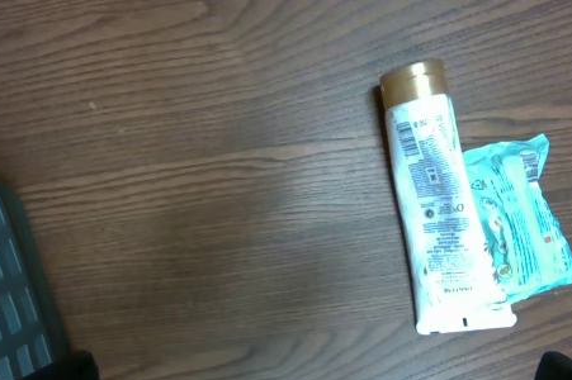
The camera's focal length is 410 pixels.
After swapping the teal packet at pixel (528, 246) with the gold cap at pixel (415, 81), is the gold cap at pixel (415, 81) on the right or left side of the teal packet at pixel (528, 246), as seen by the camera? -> right
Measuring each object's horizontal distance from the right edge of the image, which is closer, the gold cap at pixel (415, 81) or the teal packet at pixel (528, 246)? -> the teal packet
